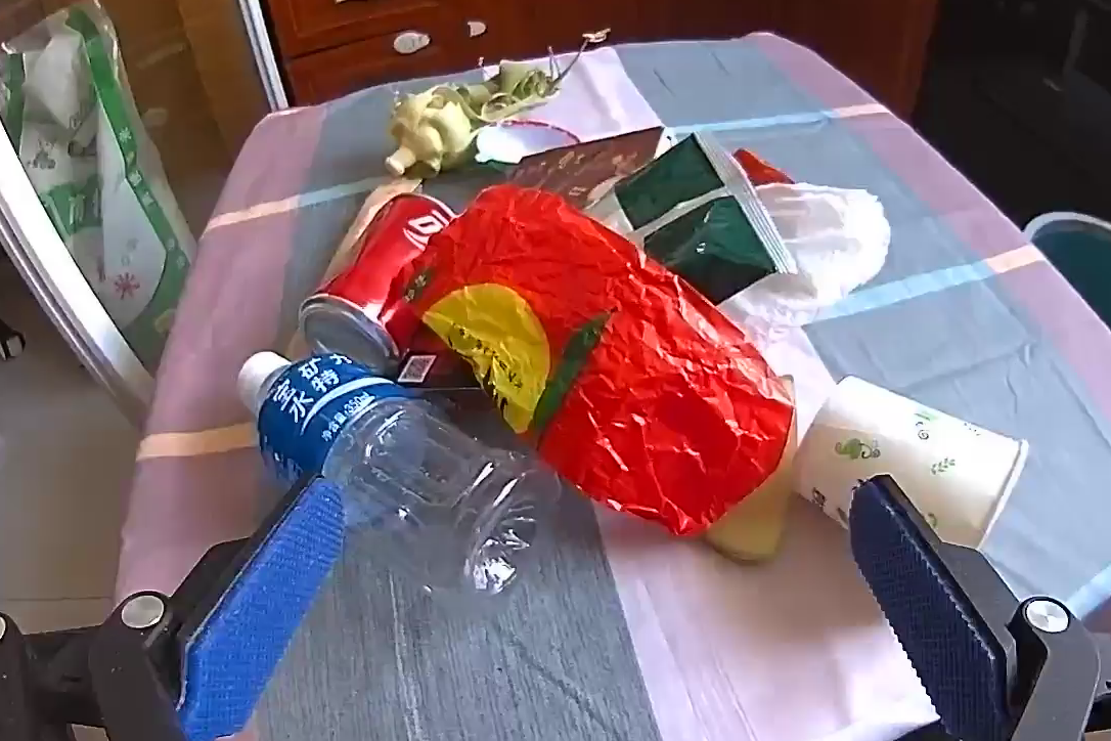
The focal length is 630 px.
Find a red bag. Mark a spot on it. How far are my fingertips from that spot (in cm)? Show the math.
Where the fingertips would meet: pixel (591, 472), depth ≈ 13.1 cm
Red bag: pixel (636, 389), depth ≈ 21.8 cm
Forward = object depth - fingertip depth = 21.8 - 13.1 = 8.7 cm
Right of the fingertips ≈ 1.6 cm
Down from the fingertips ≈ -0.7 cm
Distance = √(forward² + right² + down²) = √(8.7² + 1.6² + (-0.7)²) = 8.9 cm
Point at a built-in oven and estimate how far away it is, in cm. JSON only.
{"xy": [1084, 52], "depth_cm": 66.0}
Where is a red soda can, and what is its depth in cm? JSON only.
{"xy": [357, 315], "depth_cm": 27.3}
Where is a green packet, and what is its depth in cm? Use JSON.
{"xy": [693, 209], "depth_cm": 26.5}
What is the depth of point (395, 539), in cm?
20.9
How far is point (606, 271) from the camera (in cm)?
23.5
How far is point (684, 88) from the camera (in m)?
0.536
